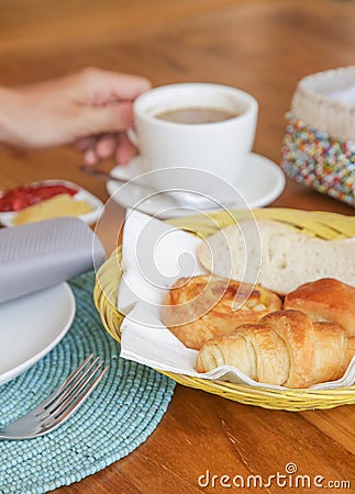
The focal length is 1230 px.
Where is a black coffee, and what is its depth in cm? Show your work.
Pixel: (196, 115)
Endpoints: (155, 115), (235, 114)
Size in pixels = √((235 − 155)² + (115 − 114)²) = 80 px
Physical size ≈ 6.7 cm
Depth = focal length × physical size ÷ size in pixels = 1230 × 6.7 ÷ 80 = 103.0 cm
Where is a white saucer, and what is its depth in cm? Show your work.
Pixel: (164, 205)
Endpoints: (111, 194), (283, 183)
Size in pixels = √((283 − 111)² + (194 − 183)²) = 172 px
Physical size ≈ 14.3 cm
Depth = focal length × physical size ÷ size in pixels = 1230 × 14.3 ÷ 172 = 102.3 cm
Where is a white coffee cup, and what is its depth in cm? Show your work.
Pixel: (195, 138)
Endpoints: (136, 138), (254, 132)
Size in pixels = √((254 − 136)² + (138 − 132)²) = 118 px
Physical size ≈ 9.5 cm
Depth = focal length × physical size ÷ size in pixels = 1230 × 9.5 ÷ 118 = 99.0 cm
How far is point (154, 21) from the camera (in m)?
1.421
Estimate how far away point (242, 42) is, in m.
1.356
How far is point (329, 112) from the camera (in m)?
0.971
